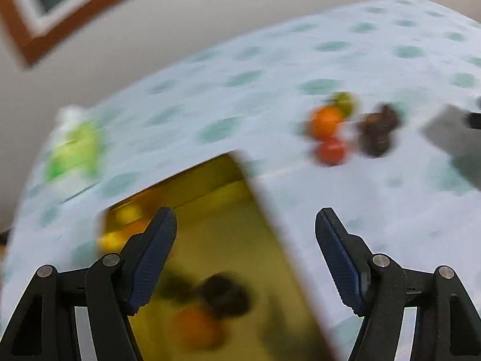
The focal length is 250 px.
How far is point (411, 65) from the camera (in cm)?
33.3
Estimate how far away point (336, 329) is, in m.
0.146
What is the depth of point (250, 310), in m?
0.177
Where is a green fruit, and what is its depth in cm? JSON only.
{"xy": [342, 101], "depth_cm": 27.9}
